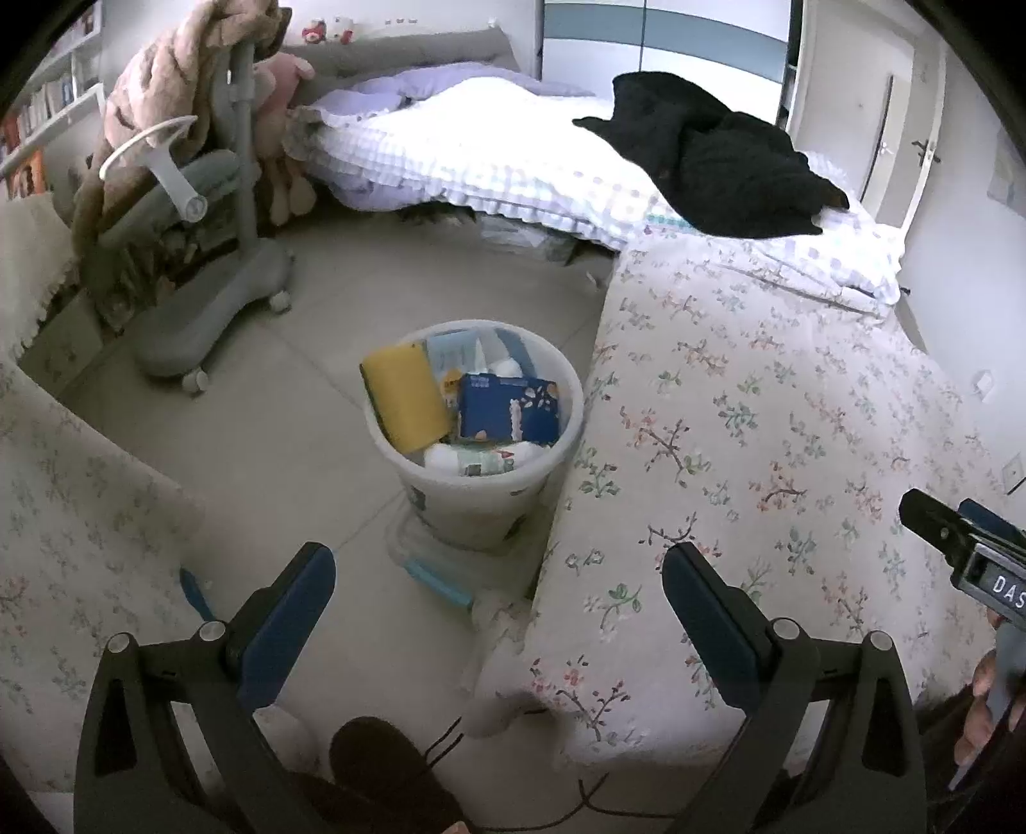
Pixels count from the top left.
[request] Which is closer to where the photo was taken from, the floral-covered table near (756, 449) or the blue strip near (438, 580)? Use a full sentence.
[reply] Of the floral-covered table near (756, 449) and the blue strip near (438, 580), the lower depth value goes to the floral-covered table.
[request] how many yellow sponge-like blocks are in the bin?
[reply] there is one.
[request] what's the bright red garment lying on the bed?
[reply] it's black, not red
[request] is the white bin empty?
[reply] no, it's filled with packaging and other items.
